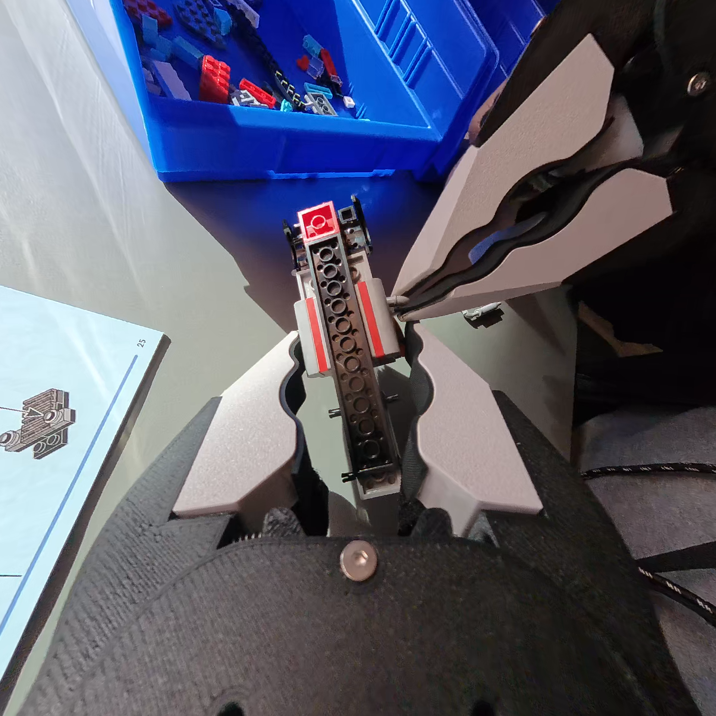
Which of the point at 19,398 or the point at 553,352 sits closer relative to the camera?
the point at 19,398

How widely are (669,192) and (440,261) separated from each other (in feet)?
0.260

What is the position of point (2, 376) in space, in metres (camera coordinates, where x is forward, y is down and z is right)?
(0.113, 0.007, -0.134)

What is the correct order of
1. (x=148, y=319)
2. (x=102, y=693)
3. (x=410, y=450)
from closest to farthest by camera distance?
(x=102, y=693), (x=410, y=450), (x=148, y=319)

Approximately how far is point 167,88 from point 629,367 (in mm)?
405

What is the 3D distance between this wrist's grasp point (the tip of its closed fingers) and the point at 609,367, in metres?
0.273

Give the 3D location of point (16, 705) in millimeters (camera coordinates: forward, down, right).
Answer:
(90, 105, -103)

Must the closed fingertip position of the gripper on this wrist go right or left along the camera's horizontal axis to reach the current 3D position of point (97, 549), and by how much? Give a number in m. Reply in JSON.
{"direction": "left", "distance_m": 0.048}

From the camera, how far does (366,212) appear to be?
0.242 m

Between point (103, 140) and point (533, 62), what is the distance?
20.6 centimetres

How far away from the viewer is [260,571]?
0.161 ft

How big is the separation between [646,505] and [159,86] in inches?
16.06

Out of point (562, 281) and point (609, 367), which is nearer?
point (562, 281)

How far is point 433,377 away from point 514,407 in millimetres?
25

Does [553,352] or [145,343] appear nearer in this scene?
[145,343]

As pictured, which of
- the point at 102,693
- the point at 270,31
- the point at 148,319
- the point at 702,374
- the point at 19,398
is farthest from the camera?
the point at 270,31

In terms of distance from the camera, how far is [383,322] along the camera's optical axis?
4.57 inches

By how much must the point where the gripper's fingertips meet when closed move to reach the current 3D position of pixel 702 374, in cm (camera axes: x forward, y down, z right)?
(7.0, 2.8, 25.4)

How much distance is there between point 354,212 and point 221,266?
85 millimetres

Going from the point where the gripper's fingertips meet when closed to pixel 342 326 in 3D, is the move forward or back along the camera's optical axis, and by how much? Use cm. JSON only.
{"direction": "back", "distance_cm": 3.4}

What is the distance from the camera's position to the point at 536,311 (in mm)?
312

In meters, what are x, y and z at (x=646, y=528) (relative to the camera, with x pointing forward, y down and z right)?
(0.190, 0.108, 0.182)

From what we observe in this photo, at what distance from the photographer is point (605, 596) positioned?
4.9cm

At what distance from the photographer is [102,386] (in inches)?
4.96

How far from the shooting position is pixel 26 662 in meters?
0.094

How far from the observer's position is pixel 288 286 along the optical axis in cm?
18.6

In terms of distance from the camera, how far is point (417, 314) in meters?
0.132
